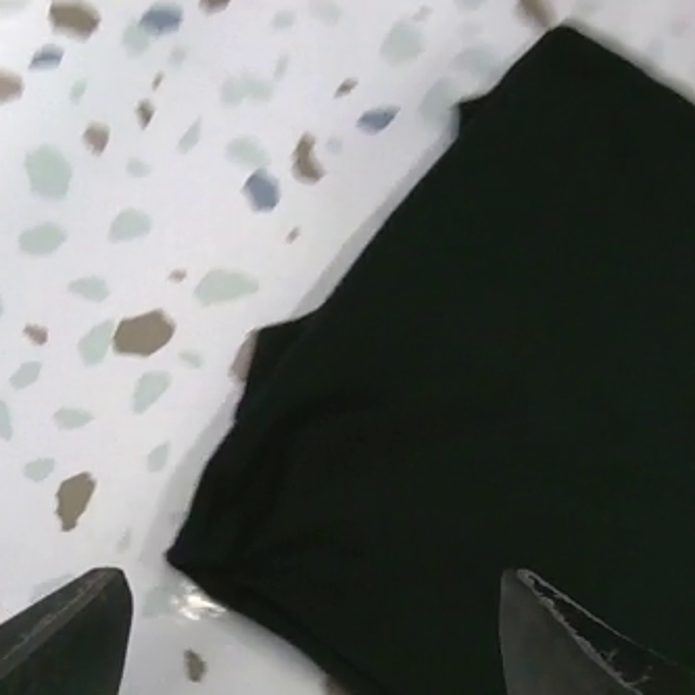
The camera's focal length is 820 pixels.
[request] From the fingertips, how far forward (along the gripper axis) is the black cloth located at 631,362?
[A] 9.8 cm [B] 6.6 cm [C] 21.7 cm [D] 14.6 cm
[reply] [D]
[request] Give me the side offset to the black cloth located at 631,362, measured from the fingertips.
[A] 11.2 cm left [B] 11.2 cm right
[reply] [B]
